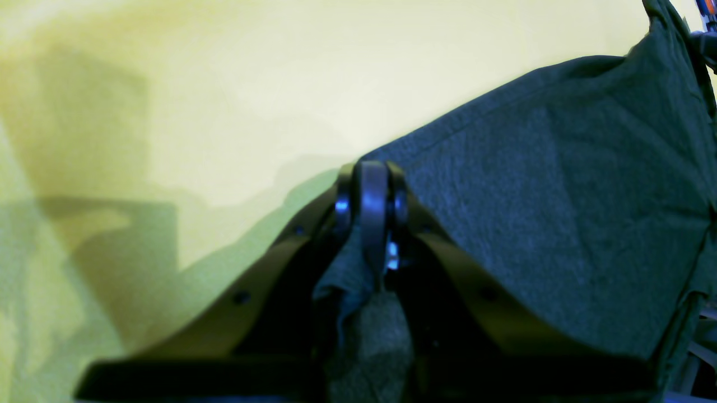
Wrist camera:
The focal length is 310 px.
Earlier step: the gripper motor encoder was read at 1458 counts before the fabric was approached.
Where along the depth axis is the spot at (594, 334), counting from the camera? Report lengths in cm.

about 19.7 centimetres

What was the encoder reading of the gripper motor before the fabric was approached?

The gripper motor encoder read 1458 counts.

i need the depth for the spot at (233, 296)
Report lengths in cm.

about 6.6 centimetres

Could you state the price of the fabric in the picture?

The photo cannot tell that.

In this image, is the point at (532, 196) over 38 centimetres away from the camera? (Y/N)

N

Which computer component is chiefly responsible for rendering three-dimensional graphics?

The graphics processing unit

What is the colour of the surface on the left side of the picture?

Pale cream yellow

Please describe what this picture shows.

The picture shows a close view of a dark gripper over a piece of dark fabric, which lies on a pale surface with shadows across it.

